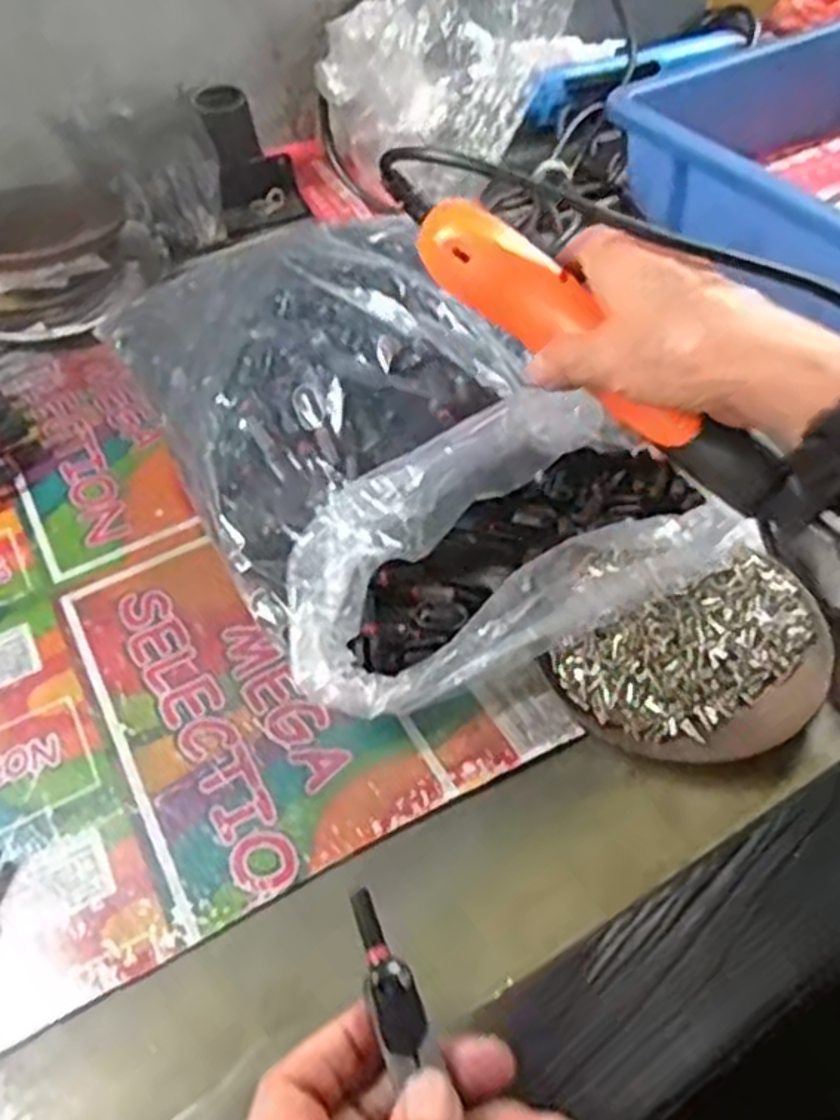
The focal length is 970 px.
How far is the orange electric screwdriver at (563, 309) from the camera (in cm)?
40.6
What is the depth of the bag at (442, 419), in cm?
46.3
